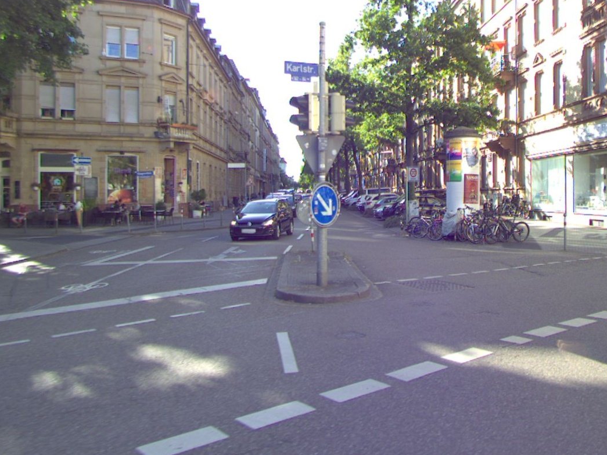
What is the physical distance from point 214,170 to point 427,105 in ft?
86.1

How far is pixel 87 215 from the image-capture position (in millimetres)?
30320

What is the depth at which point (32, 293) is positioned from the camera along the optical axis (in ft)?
32.4

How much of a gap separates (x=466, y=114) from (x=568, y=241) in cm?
987

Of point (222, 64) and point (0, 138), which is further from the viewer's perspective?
point (222, 64)

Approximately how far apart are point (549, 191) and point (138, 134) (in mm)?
23454

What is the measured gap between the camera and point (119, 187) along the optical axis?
129 ft

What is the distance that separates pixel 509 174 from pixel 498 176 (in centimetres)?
226

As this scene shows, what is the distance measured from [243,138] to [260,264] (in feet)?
203

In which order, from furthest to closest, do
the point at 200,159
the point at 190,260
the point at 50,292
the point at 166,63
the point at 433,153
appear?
the point at 433,153 → the point at 200,159 → the point at 166,63 → the point at 190,260 → the point at 50,292

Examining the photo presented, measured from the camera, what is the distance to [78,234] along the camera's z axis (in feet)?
83.1

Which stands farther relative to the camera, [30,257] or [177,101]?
[177,101]

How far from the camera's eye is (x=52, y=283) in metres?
11.0

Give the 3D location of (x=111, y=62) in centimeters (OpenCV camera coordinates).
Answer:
(-1109, -924, 3370)

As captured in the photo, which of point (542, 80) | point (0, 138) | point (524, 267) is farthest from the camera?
point (0, 138)

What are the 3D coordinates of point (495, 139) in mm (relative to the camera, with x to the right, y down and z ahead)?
(11881, -5220, 34629)

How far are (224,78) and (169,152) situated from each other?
21675 millimetres

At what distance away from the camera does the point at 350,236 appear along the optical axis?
72.6 ft

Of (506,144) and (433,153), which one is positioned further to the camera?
(433,153)

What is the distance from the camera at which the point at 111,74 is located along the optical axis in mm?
33733

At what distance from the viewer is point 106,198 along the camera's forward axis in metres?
34.1

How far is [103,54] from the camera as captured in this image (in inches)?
1317

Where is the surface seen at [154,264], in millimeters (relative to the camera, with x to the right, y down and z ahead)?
(-3382, 796, 13572)
